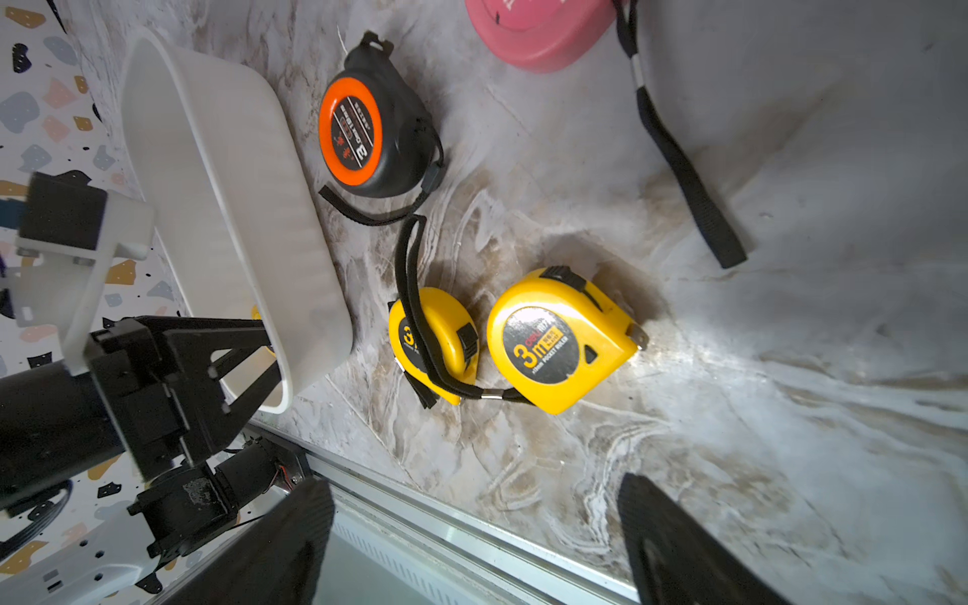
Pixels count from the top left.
**Question:** From this vantage point, how far off is the metal rail at (x=471, y=529)?
**Answer:** ~10.4 inches

**Question:** If I want the fingers aimed exactly at the metal rail at (x=471, y=529), how do I shift them without going forward?
**Answer:** left by 0.2 inches, then down by 7.0 inches

